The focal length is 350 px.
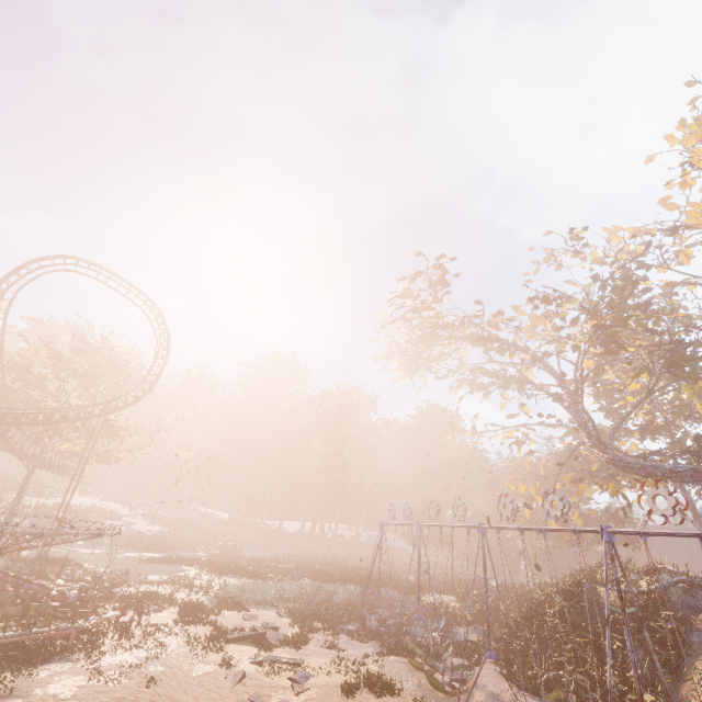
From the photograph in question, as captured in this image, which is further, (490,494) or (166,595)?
(490,494)

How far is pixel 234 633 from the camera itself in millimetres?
17500

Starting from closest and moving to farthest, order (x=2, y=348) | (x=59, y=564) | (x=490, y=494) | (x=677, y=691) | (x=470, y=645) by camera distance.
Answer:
(x=677, y=691) < (x=470, y=645) < (x=59, y=564) < (x=2, y=348) < (x=490, y=494)

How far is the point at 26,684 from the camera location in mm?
10391

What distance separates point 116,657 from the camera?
1290 cm

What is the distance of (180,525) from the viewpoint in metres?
54.0

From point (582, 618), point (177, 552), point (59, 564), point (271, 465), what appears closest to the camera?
point (582, 618)

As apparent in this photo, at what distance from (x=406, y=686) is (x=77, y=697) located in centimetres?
1157

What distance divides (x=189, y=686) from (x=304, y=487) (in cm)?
6604

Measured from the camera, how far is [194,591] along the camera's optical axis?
23.9 meters

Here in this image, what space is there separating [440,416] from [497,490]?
19003 millimetres

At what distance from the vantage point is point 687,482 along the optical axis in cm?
1900

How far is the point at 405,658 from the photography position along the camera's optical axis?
17.4 metres

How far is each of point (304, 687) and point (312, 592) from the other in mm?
18768

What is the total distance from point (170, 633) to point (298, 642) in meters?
5.92

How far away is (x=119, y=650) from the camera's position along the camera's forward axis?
13430mm

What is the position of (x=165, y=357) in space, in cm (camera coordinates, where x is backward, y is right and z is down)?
(-3278, -1736, 56)

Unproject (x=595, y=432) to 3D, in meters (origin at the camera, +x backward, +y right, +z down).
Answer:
(-21.92, 15.24, 5.10)

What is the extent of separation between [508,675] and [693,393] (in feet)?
70.7

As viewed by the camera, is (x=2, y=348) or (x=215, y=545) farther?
(x=215, y=545)

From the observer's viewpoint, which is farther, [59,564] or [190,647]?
[59,564]

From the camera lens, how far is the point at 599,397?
152ft

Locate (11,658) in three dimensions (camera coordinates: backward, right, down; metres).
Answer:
(-12.07, -11.67, 10.58)
